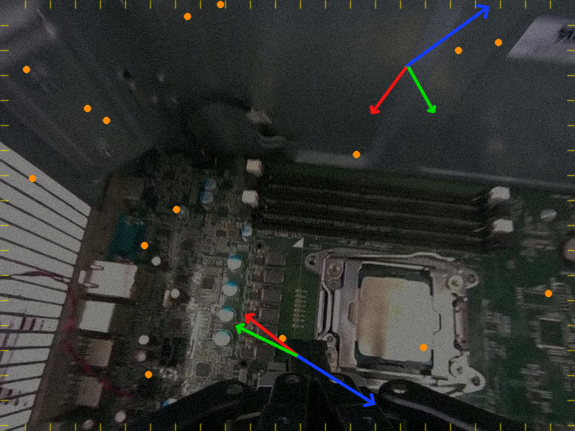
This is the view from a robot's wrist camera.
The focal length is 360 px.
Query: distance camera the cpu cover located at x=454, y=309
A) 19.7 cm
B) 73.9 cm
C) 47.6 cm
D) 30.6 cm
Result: A
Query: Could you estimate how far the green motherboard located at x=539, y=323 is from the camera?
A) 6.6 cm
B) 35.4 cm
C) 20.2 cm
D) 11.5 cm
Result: C
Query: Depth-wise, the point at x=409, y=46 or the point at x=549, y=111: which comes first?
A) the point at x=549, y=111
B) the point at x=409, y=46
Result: B
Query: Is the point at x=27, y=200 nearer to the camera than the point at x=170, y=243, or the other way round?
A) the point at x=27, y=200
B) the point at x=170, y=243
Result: A
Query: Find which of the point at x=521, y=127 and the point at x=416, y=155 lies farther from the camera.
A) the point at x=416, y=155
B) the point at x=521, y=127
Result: A
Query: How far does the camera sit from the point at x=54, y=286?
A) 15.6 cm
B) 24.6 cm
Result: A
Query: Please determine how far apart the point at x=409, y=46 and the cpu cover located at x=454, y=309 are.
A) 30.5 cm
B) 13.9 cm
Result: B
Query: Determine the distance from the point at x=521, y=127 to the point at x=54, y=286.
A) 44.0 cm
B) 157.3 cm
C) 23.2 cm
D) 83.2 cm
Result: C
